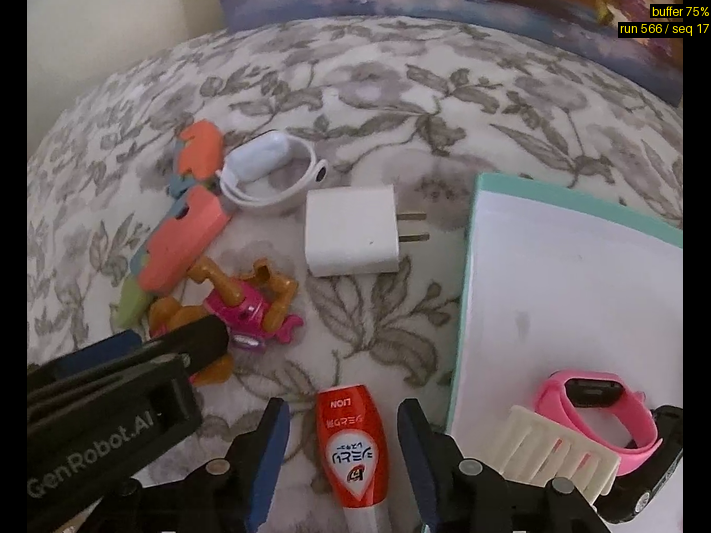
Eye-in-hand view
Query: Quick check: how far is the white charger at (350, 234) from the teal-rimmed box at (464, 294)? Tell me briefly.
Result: ~56 mm
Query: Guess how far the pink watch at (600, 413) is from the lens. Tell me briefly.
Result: About 111 mm.
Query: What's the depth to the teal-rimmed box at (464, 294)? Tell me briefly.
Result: Somewhere near 119 mm.
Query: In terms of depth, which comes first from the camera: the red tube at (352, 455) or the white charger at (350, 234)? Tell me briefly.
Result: The red tube is in front.
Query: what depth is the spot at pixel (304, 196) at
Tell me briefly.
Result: The spot at pixel (304, 196) sits about 180 mm away.
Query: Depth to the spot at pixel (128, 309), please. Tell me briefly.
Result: Close to 162 mm.
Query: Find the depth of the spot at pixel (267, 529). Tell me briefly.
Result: It's roughly 113 mm from the lens.
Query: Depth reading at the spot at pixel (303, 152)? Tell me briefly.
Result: Approximately 185 mm.
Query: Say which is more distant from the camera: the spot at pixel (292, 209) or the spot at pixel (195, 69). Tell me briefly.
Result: That's the spot at pixel (195, 69).
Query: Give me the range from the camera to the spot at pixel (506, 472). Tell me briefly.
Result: Roughly 84 mm from the viewpoint.
